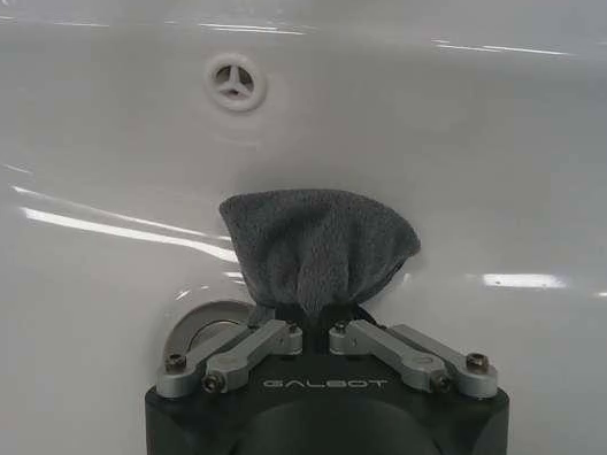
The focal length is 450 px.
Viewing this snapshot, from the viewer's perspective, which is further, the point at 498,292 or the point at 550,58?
the point at 498,292

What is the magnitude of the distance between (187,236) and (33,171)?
9.6 cm

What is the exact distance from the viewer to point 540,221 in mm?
227

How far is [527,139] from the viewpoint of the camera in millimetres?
199

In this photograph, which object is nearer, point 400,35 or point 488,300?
point 400,35

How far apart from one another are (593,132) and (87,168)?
25.0 centimetres

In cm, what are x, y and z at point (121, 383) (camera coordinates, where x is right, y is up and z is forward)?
(-9.5, -8.1, 23.3)

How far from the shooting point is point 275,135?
0.214m

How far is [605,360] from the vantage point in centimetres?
22.7

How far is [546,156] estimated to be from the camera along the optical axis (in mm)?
204

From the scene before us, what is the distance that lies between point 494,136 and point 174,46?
0.483ft

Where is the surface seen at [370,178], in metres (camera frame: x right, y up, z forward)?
(0.033, 0.024, 0.224)

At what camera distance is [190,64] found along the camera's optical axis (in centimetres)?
19.7

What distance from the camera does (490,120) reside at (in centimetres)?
19.5

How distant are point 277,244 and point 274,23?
93 mm

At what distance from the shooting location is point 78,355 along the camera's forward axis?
0.787 feet

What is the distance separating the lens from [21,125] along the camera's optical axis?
233mm

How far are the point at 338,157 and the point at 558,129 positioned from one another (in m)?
0.096

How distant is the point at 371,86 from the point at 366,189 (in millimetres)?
55

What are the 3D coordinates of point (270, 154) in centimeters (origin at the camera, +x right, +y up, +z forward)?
(-1.6, 3.6, 22.2)
